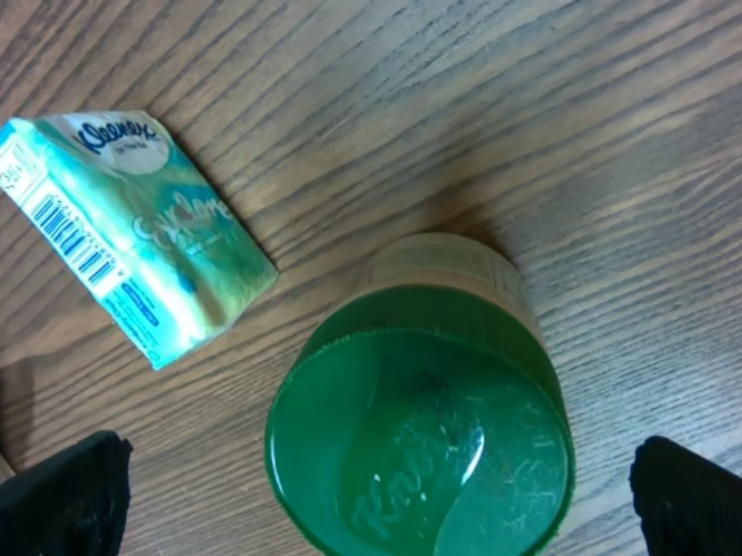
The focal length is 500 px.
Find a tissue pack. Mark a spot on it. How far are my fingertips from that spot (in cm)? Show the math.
Where the fingertips would meet: at (393, 459), depth ≈ 9.5 cm
Tissue pack: at (133, 232), depth ≈ 13.6 cm
Forward = object depth − fingertip depth = 13.6 − 9.5 = 4.1 cm
Right of the fingertips ≈ -7.1 cm
Down from the fingertips ≈ -4.6 cm
Total distance = √(forward² + right² + down²) = √(4.1² + (-7.1)² + (-4.6)²) = 9.4 cm
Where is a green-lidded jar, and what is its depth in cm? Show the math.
Location: (422, 417)
Opposite edges: (277, 394), (561, 394)
Size in pixels = 561 − 277 = 284 px
Actual size ≈ 5.6 cm
Depth = focal length × actual size / size in pixels = 500 × 5.6 / 284 = 9.9 cm
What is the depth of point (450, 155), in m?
0.166
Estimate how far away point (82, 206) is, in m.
0.132
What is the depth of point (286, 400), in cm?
10.1
